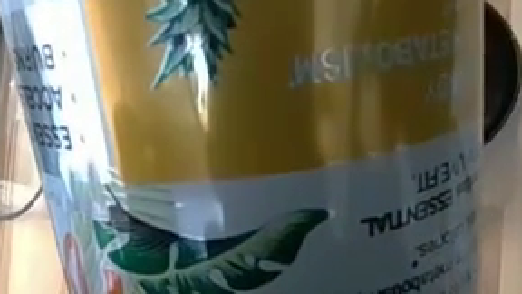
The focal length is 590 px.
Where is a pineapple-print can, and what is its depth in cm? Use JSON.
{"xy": [240, 15], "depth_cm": 5.5}
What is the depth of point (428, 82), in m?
0.062
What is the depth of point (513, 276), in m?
0.291
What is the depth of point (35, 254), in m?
0.420
